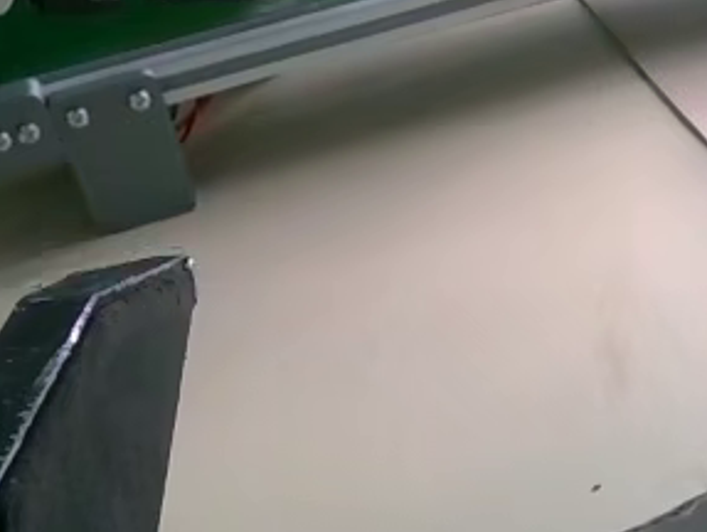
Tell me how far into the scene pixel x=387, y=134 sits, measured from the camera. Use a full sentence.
The depth of pixel x=387, y=134 is 43.2 cm.

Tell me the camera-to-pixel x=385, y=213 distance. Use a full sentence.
The estimated depth of pixel x=385, y=213 from the camera is 39.5 cm.

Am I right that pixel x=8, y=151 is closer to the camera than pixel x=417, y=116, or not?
yes

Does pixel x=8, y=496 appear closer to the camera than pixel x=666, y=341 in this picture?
yes

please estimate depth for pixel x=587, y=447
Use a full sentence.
Measured from the camera, pixel x=587, y=447 is 30.3 cm away.

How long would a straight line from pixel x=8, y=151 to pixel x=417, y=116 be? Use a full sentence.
Between pixel x=8, y=151 and pixel x=417, y=116, the distance is 17.3 cm.

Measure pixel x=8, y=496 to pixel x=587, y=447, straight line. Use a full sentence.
Pixel x=8, y=496 and pixel x=587, y=447 are 26.2 cm apart.

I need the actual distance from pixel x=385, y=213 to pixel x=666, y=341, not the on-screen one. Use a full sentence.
As the crow flies, pixel x=385, y=213 to pixel x=666, y=341 is 12.4 cm.

